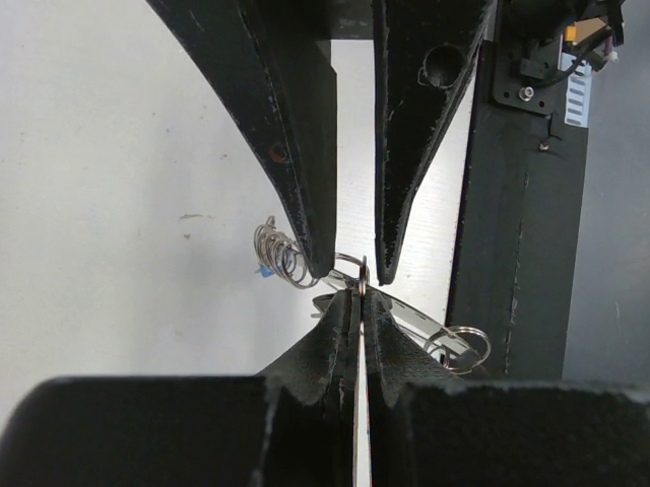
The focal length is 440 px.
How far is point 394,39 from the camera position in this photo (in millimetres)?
81

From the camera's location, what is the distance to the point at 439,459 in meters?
0.030

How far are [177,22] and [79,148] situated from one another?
12.32 inches

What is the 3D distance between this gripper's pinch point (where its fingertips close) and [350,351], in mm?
56

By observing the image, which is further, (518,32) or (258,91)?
(518,32)

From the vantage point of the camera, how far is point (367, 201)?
392mm

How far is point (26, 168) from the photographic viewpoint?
1.149 feet

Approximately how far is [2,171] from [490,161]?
0.402 m

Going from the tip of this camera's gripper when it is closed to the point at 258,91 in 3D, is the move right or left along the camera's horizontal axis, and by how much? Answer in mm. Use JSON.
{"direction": "left", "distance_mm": 27}

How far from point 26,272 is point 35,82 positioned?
14.3 centimetres

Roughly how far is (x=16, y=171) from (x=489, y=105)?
40.0 centimetres

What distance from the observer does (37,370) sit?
1.142 feet

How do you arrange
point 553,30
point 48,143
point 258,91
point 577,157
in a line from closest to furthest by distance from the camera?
point 258,91
point 48,143
point 553,30
point 577,157

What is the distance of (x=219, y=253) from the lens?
14.59 inches

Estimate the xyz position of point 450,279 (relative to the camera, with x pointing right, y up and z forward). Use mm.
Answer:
(118, -34, 405)

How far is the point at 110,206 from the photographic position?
359mm

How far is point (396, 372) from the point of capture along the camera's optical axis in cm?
7.9

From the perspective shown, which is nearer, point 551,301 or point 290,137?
point 290,137

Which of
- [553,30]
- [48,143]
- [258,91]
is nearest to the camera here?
[258,91]

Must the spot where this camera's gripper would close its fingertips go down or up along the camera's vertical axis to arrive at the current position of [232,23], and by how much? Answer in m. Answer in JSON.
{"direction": "up", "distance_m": 0.062}

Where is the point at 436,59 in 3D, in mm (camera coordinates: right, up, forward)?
(21, 35, 83)

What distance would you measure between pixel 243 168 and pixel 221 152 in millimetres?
21

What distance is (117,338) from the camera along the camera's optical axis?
35.7 centimetres

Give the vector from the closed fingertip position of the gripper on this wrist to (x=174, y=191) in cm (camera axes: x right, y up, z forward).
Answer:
(-13.3, 6.2, 21.8)

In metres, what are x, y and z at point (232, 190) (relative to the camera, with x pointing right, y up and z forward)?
(-0.076, 0.044, 0.373)

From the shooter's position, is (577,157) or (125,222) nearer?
(125,222)

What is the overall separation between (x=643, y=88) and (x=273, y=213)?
16.46 inches
